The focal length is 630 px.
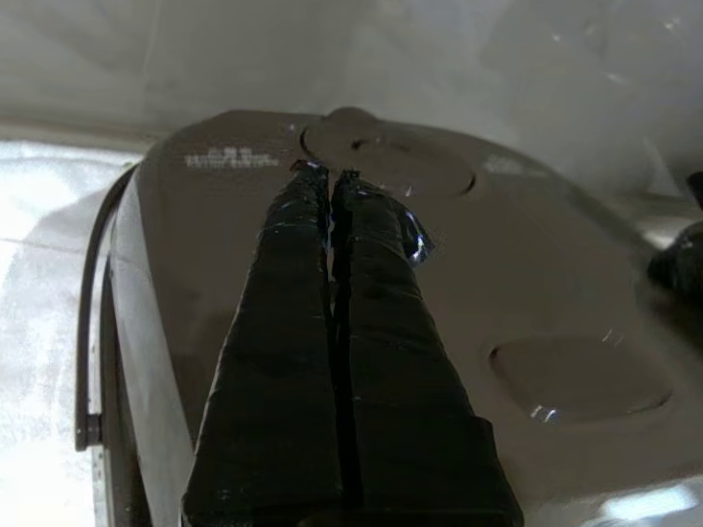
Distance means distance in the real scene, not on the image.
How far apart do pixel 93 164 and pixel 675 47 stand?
525 millimetres

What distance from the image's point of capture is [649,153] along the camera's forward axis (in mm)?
743

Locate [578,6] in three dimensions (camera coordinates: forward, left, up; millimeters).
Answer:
(537, -181, 209)

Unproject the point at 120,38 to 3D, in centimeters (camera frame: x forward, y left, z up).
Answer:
(44.5, 17.0, 16.6)

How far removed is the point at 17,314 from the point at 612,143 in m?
0.609

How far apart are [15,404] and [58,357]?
0.043m

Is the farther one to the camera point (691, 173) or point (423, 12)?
point (691, 173)

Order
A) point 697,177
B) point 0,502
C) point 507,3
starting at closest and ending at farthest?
point 0,502 → point 507,3 → point 697,177

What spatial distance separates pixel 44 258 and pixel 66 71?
14.5cm

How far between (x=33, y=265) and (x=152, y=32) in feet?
0.651

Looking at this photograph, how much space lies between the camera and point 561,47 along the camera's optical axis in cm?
57.1

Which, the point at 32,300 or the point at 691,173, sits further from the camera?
the point at 691,173

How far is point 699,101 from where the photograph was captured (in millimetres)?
684

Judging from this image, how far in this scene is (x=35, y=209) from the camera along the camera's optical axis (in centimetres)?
47.4

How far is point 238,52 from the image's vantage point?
48.4cm

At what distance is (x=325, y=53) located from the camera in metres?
0.509

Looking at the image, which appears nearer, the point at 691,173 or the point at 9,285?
the point at 9,285

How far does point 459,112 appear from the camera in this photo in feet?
1.994

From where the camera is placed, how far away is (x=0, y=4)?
39.8cm

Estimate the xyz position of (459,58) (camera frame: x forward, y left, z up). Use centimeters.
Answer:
(55.1, -9.0, 17.4)

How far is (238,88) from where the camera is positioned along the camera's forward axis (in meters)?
0.515

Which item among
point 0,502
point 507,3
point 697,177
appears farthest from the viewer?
point 697,177

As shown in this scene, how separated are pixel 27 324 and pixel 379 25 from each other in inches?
13.86
